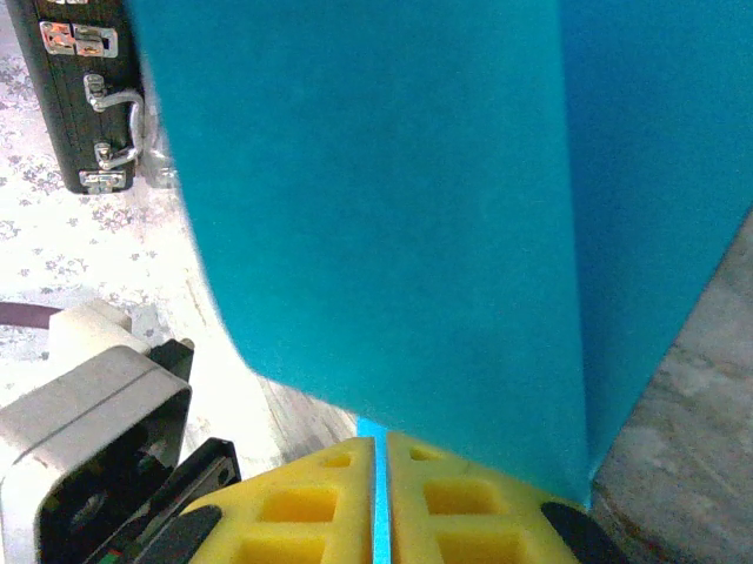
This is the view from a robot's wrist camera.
How much up or down, in gripper terms, separates the jaws' aim from the black case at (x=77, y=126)? Reply in plain English. You need 29mm up.
how far do I still have to push forward to be even with the black case
Reply in plain English. I'd say 323mm.
Align with the black case: left or right? Reply in plain English. Left.
